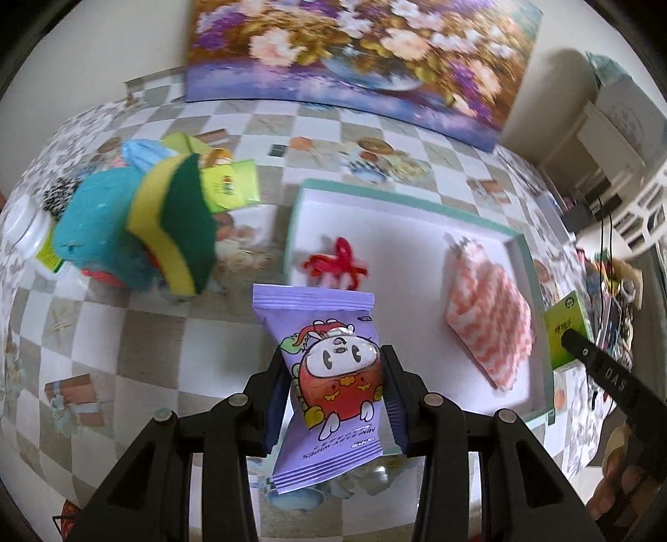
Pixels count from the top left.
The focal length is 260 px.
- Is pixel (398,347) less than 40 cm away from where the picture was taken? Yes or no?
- Yes.
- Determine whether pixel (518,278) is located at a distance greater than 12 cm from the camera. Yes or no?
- Yes.
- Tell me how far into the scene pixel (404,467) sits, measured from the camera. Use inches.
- About 6.7 in.
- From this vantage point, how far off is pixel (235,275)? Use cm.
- About 21.0 cm.
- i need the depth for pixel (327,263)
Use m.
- About 0.195 m.
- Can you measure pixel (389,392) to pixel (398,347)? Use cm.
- About 12.0 cm.
